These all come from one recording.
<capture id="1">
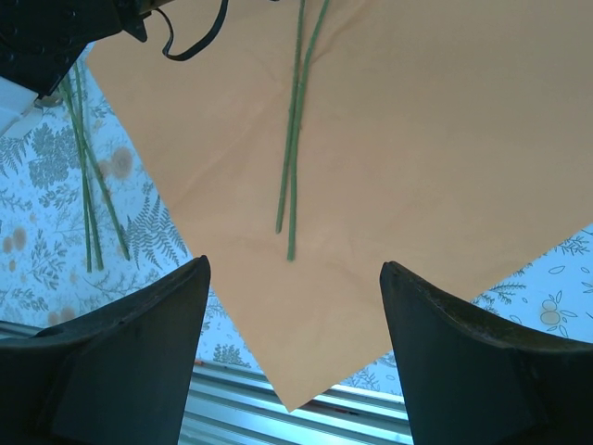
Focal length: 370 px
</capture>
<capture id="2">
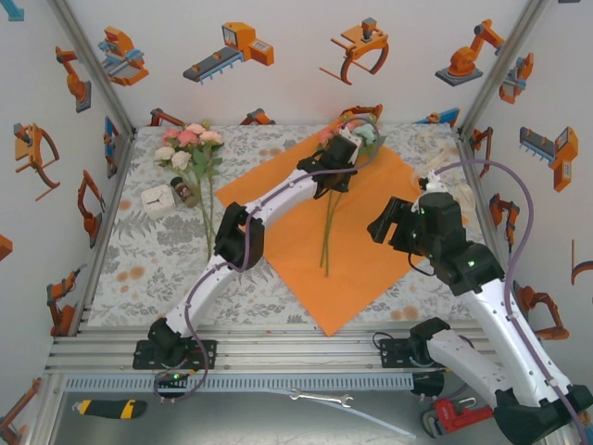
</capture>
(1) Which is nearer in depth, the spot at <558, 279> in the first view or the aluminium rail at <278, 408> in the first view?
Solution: spot at <558, 279> in the first view
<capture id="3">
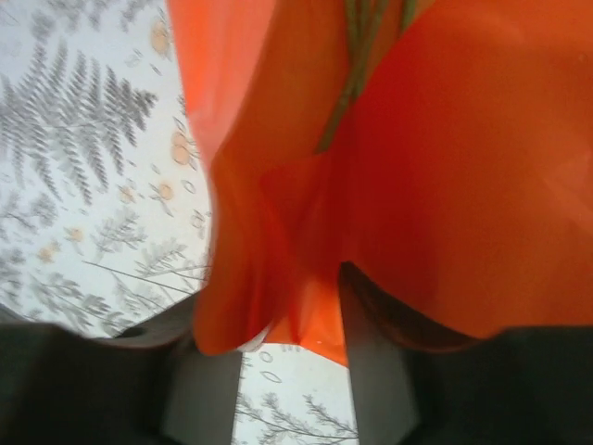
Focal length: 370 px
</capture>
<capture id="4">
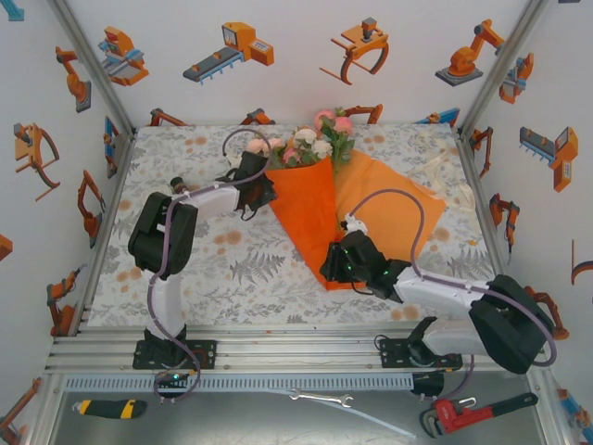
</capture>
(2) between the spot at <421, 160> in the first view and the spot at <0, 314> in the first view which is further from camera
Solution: spot at <0, 314> in the first view
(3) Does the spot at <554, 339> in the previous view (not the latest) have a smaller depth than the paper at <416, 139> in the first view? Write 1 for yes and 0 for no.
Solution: 1
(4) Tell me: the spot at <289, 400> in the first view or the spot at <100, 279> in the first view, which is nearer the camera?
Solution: spot at <289, 400> in the first view
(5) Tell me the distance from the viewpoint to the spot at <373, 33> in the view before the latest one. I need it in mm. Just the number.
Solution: 137
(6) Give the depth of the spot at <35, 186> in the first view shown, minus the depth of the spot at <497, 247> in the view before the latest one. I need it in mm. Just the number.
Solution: 465
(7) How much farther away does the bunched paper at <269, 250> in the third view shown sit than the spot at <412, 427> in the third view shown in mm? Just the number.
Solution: 71
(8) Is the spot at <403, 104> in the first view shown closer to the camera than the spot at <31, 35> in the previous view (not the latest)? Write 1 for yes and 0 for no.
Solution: 0
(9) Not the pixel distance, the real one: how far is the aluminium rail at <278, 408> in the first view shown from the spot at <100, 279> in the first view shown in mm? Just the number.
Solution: 321
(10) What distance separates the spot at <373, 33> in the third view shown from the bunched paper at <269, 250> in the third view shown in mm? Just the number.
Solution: 91
